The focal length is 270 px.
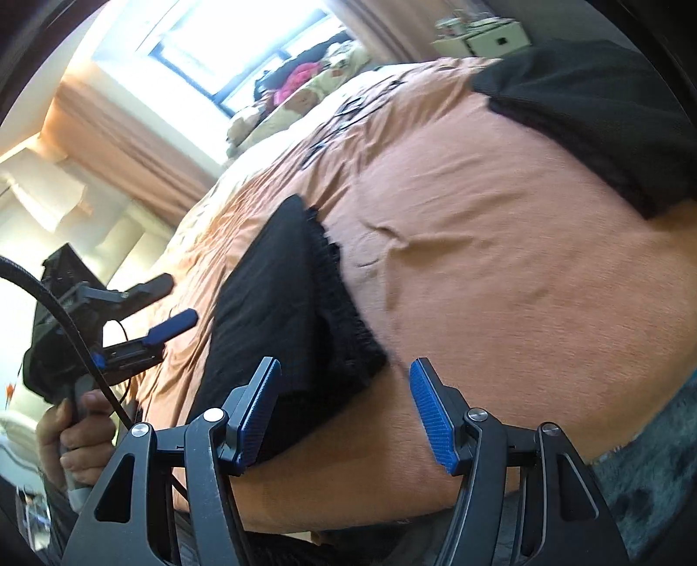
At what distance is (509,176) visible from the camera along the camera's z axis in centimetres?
22.4

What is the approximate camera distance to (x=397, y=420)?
182 millimetres

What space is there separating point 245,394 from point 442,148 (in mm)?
369

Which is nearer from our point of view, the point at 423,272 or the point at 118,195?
the point at 423,272

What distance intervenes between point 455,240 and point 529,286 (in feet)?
0.280

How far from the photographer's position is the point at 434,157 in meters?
0.322

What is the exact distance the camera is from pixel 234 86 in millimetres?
1777

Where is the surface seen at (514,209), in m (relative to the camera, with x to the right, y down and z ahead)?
(0.149, -0.076, 0.205)

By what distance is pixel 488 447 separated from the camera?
62 millimetres

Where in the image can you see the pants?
(283, 305)

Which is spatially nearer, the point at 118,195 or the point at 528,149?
the point at 528,149

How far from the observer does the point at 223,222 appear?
911mm

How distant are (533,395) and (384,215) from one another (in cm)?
26.0

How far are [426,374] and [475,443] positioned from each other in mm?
39

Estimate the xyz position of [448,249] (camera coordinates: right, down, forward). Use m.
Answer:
(0.092, -0.042, 0.237)

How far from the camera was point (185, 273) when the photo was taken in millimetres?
967

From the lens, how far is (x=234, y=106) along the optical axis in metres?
1.922

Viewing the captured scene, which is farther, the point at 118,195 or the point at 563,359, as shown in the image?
the point at 118,195
